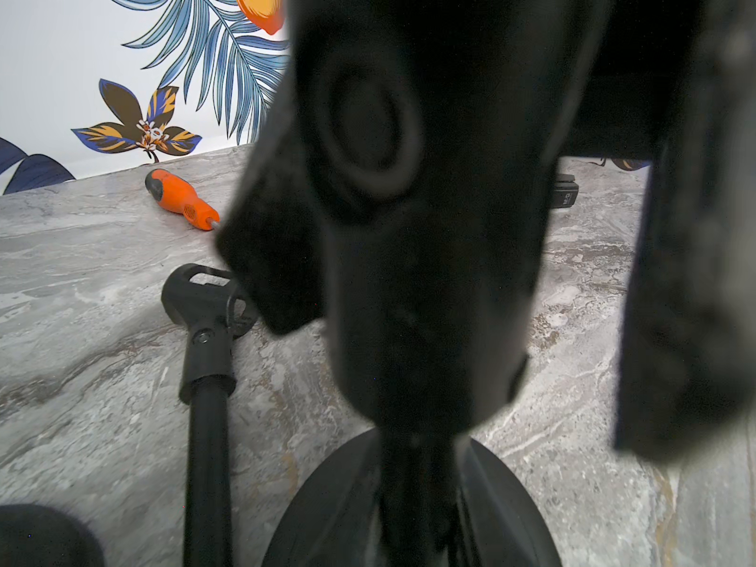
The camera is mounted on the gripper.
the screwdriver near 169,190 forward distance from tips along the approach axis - 0.24m
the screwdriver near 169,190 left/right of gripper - Left
